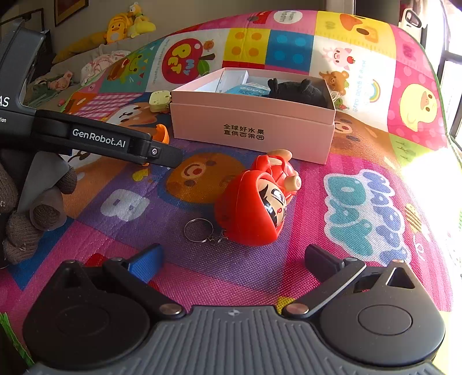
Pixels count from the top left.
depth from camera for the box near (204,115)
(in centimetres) 24.2 centimetres
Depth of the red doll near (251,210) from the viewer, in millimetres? 125 millimetres
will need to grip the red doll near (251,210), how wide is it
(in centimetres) 3.9 centimetres
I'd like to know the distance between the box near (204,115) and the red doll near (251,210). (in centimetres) 16.2 centimetres
